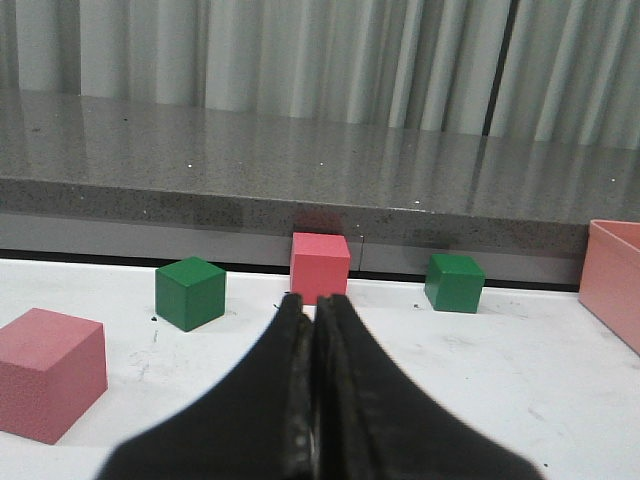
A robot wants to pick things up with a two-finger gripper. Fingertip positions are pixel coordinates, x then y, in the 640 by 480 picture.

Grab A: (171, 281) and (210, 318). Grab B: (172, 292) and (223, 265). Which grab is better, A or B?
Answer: A

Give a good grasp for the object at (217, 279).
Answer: [[146, 288], [205, 324]]

